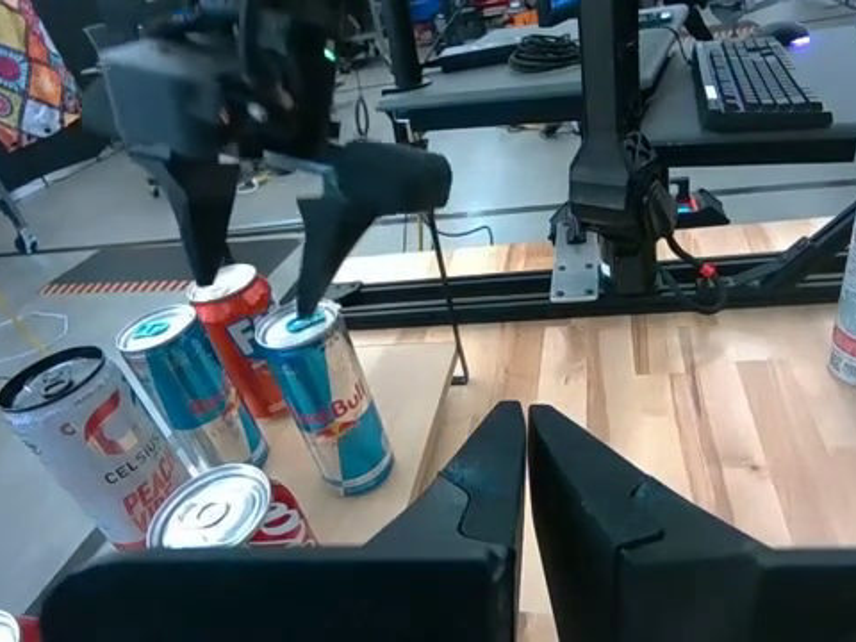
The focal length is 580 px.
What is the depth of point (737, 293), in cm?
57.1
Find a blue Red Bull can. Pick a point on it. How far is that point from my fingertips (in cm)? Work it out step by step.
Where the fingertips would meet: pixel (526, 427), depth: about 11.0 cm
Blue Red Bull can: pixel (307, 345), depth: about 33.9 cm
Ahead = object depth - fingertip depth = 33.9 - 11.0 = 22.9 cm
Right of the fingertips: about -10.7 cm
Down from the fingertips: about -0.8 cm
Total distance = sqrt(ahead^2 + right^2 + down^2) = sqrt(22.9^2 + (-10.7)^2 + (-0.8)^2) = 25.3 cm
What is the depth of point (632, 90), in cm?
49.1
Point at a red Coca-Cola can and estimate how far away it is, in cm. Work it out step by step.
Position in the image: (230, 509)
Edges: (162, 507), (298, 505)
Size in the image = sqrt((298 - 162)^2 + (507 - 505)^2) = 136 px
Actual size: about 6.0 cm
Depth = focal length * actual size / size in the image = 580 * 6.0 / 136 = 25.6 cm
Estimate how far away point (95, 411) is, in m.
0.30
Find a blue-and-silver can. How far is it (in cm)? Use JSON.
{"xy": [164, 341], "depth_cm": 36.5}
